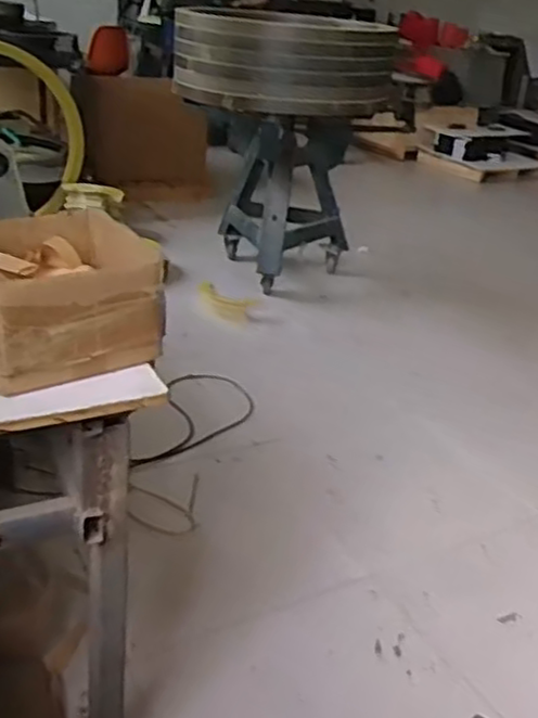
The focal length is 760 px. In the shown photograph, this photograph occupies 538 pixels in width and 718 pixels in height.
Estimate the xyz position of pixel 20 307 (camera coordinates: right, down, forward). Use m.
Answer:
(-0.299, -0.062, 0.918)

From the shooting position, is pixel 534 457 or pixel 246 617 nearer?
pixel 246 617

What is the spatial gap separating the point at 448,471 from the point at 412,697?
0.875 m

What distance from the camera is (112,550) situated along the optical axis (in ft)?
3.772

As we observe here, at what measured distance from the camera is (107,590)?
1.184 m

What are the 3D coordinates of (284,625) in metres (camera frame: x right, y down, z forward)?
(0.035, 0.583, 1.691)

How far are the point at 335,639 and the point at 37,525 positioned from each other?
81.2 cm

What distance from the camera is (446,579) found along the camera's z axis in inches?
70.85

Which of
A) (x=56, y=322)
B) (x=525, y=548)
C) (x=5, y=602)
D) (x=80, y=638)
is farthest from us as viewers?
(x=525, y=548)

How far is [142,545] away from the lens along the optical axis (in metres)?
1.872

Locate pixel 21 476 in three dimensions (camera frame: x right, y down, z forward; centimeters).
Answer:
(-64.5, 30.6, 200.1)

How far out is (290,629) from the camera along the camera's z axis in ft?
5.510

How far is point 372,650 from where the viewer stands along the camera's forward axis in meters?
1.621

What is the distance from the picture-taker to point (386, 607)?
5.643 feet

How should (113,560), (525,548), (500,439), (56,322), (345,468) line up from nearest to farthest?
(56,322) < (113,560) < (525,548) < (345,468) < (500,439)

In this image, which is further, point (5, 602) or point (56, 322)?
point (5, 602)

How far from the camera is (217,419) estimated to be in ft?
7.968

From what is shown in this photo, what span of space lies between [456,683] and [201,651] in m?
0.517

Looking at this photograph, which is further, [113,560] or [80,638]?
[80,638]

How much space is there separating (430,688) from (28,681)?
0.776 meters

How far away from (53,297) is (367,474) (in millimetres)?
1463

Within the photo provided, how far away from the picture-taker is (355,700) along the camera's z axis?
151.0 cm

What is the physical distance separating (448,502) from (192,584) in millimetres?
745
